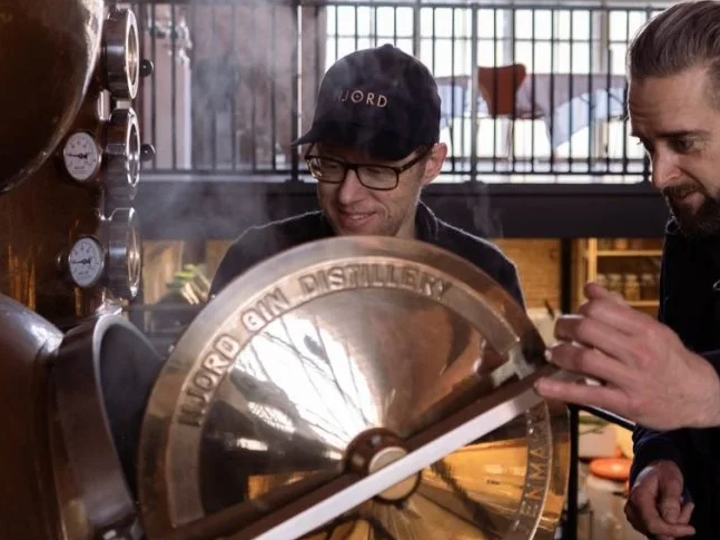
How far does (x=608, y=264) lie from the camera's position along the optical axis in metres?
9.98

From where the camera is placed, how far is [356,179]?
170 centimetres

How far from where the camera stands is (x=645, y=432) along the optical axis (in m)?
1.60

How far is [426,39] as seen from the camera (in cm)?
891

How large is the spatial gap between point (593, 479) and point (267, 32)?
504 centimetres

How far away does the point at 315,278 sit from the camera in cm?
61

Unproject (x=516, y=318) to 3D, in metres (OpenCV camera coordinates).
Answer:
(0.09, 0.03, 0.65)

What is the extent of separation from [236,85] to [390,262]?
25.7 ft

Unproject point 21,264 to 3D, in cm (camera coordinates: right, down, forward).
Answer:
(-60, -1, 210)

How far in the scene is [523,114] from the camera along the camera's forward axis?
828 cm

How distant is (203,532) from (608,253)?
9.54 metres

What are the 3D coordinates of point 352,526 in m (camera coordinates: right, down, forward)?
(0.00, 0.14, 0.63)

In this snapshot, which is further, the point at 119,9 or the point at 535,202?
the point at 535,202

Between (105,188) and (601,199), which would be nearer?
(105,188)

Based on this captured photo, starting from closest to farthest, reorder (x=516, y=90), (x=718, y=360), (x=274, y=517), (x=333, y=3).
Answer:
(x=274, y=517)
(x=718, y=360)
(x=333, y=3)
(x=516, y=90)

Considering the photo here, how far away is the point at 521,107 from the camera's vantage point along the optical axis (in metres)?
8.39

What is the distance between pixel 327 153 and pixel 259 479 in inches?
45.2

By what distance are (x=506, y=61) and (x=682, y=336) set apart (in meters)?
9.26

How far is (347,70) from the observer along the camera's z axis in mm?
1716

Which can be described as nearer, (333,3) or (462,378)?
(462,378)

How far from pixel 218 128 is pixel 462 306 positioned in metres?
8.69

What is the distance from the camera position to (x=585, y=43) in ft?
36.6

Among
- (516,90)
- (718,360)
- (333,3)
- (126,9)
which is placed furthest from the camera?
(516,90)
